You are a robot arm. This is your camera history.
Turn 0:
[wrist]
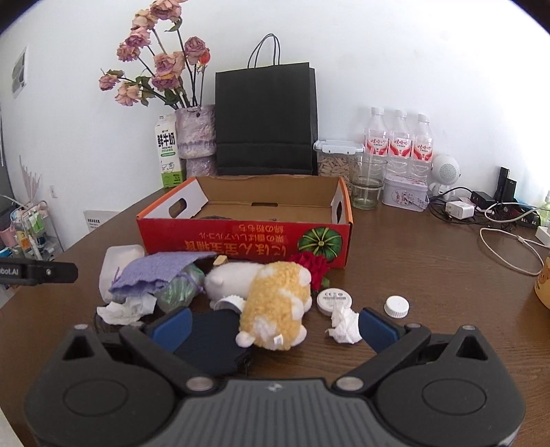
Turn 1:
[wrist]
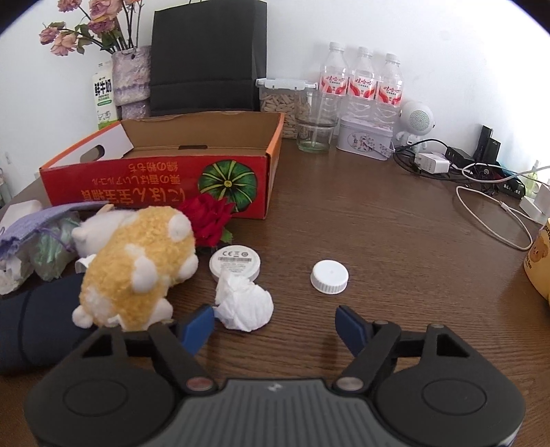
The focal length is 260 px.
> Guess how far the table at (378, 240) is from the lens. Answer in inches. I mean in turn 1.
9.9
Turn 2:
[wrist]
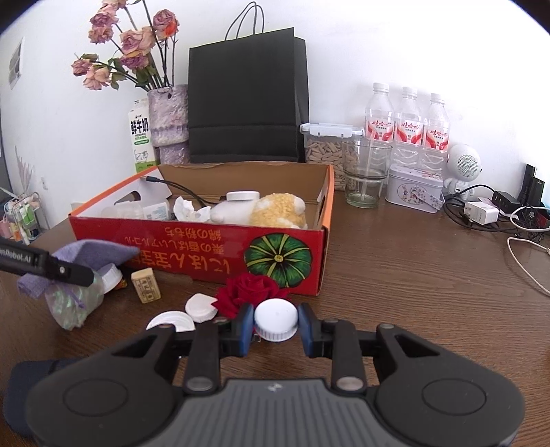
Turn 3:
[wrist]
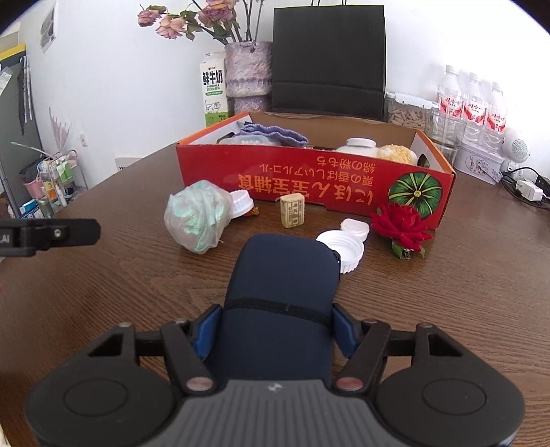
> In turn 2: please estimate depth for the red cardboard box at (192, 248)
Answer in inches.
9.2
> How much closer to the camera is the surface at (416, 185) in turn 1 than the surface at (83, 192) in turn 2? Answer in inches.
23.0
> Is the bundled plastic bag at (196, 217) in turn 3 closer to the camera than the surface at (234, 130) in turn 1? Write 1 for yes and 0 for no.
1
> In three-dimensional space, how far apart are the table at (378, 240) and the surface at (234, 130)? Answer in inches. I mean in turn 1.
12.5
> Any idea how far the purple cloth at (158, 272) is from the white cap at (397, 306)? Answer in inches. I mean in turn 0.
10.6
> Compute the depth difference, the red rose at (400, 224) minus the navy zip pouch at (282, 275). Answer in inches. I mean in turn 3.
3.0
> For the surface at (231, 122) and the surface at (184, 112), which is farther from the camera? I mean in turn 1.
surface at (184, 112)
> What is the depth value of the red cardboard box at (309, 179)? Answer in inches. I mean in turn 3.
10.5
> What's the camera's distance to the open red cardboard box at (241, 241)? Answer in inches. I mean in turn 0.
14.0
